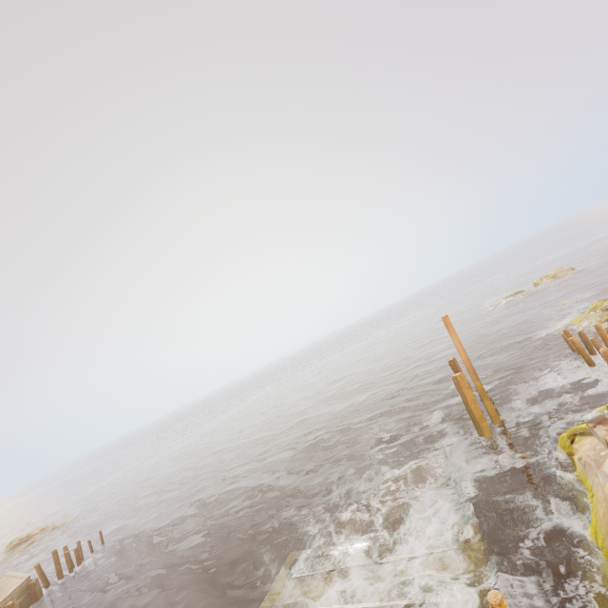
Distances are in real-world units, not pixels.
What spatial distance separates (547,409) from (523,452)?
3449mm

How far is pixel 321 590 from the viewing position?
30.5 feet

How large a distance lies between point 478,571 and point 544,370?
14.9 metres

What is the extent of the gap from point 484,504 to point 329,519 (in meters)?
6.15

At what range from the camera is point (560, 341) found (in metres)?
20.9

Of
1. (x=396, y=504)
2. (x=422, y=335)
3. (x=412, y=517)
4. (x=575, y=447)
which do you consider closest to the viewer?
(x=575, y=447)

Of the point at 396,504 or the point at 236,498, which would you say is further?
the point at 236,498

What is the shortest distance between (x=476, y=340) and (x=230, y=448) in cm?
3199

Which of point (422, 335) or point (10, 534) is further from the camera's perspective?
point (10, 534)

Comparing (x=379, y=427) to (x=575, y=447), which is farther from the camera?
(x=379, y=427)

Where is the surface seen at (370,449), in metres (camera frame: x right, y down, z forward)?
(4.20, 9.14, 19.05)

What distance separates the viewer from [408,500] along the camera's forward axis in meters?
11.8

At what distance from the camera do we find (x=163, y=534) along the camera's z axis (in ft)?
71.5

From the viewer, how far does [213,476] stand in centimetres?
3020

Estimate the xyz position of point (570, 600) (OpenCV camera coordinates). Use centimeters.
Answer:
(595, 663, 679)

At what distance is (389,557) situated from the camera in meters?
9.32

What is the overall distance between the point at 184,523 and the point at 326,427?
1313 centimetres

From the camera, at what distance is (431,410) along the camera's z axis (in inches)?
802

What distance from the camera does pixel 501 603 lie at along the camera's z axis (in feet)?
16.2

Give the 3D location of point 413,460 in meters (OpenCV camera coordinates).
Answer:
(5.42, 7.72, 15.02)

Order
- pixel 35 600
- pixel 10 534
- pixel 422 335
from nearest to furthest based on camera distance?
pixel 35 600 → pixel 422 335 → pixel 10 534

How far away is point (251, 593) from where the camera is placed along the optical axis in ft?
38.8

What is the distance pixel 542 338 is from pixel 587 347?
9.91 meters
